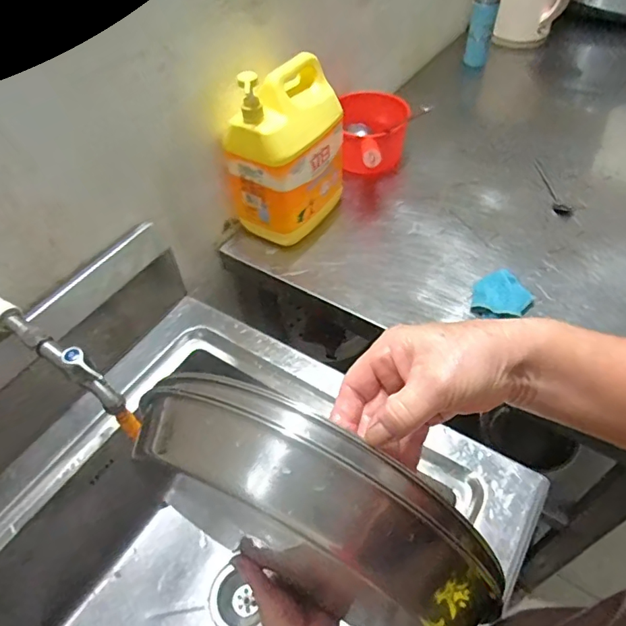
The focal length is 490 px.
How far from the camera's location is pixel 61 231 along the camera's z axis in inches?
25.37

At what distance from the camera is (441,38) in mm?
1297

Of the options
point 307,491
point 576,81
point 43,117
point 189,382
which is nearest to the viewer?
point 307,491

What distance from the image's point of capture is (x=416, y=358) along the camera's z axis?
30.5 centimetres

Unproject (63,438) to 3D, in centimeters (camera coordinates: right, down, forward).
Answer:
(-35.7, 17.9, 69.9)

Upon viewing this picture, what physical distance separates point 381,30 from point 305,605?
43.70 inches

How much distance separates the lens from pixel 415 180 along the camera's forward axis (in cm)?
99.2

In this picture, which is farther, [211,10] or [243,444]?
[211,10]

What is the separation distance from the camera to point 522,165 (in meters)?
0.995

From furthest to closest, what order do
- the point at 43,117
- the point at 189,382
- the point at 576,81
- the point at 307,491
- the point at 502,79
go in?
the point at 576,81
the point at 502,79
the point at 43,117
the point at 189,382
the point at 307,491

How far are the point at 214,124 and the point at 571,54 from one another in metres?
1.370

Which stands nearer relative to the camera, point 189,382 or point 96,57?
point 189,382

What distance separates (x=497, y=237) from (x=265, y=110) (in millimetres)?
458

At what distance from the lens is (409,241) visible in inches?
34.13

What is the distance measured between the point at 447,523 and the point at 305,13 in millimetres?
918

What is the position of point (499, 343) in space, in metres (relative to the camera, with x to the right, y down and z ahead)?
(0.115, 0.018, 0.300)

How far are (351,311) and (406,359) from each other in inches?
18.50

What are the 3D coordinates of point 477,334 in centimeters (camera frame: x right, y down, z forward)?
(10.2, 1.3, 30.2)

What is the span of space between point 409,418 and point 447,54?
4.392 feet

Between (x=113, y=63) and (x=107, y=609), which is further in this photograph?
(x=107, y=609)

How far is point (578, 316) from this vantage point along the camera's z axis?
756 mm

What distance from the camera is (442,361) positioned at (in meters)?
0.294

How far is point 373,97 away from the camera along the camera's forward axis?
98.2 centimetres
